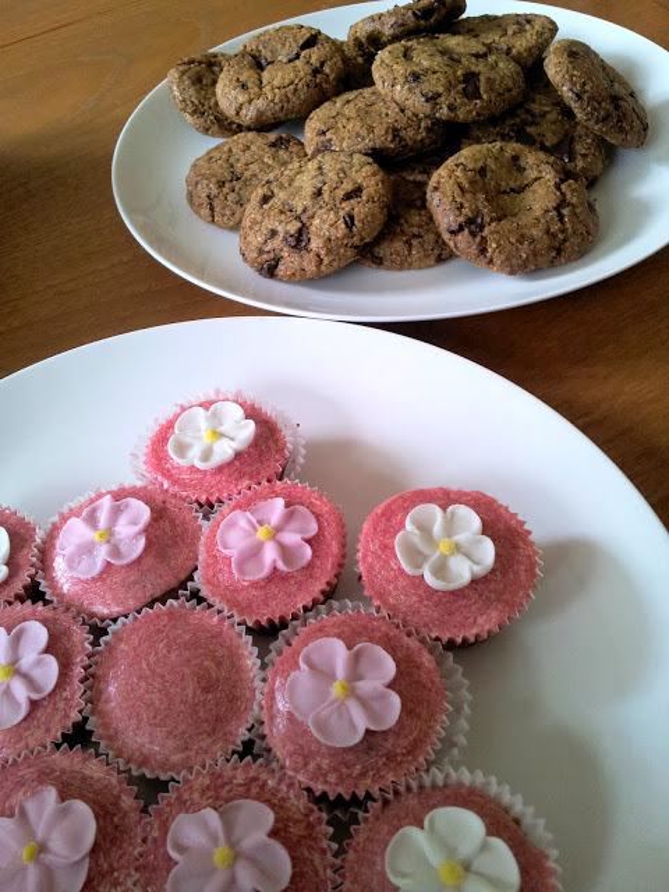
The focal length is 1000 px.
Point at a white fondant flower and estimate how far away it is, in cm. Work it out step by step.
Position in the image: (445, 547)
Edges: (399, 533), (494, 562)
Size in pixels = sqrt((494 - 399)^2 + (562 - 533)^2) = 99 px
Actual size: about 3.5 cm
Distance = focal length * actual size / size in pixels = 1000 * 3.5 / 99 = 35.4 cm
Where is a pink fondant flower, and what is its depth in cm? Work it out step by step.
Position in the image: (343, 690)
Edges: (289, 676), (400, 707)
Size in pixels = sqrt((400 - 289)^2 + (707 - 676)^2) = 115 px
Actual size: about 3.7 cm
Distance = focal length * actual size / size in pixels = 1000 * 3.7 / 115 = 32.2 cm
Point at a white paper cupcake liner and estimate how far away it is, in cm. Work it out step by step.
Position in the image: (446, 672)
Edges: (268, 664), (468, 717)
Size in pixels = sqrt((468 - 268)^2 + (717 - 664)^2) = 207 px
Actual size: about 7.0 cm
Distance = focal length * actual size / size in pixels = 1000 * 7.0 / 207 = 33.8 cm
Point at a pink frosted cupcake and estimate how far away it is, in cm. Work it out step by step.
Position in the image: (358, 700)
Edges: (264, 694), (467, 708)
Size in pixels = sqrt((467 - 264)^2 + (708 - 694)^2) = 203 px
Actual size: about 6.6 cm
Distance = focal length * actual size / size in pixels = 1000 * 6.6 / 203 = 32.5 cm
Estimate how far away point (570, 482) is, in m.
0.381
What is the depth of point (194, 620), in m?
0.358
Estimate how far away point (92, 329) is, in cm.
48.0
